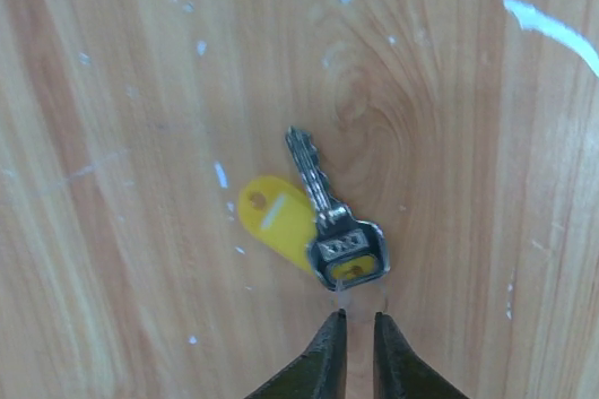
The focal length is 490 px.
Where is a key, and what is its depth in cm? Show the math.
Pixel: (347, 254)
Endpoints: (307, 132), (358, 284)
Span in the image = √((358 − 307)² + (284 − 132)²) = 160 px
Actual span ≈ 5.0 cm
Depth = focal length × actual span / span in the image = 490 × 5.0 / 160 = 15.3 cm
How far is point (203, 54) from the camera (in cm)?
14.3
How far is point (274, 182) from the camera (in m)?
0.155
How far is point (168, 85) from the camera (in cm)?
14.9
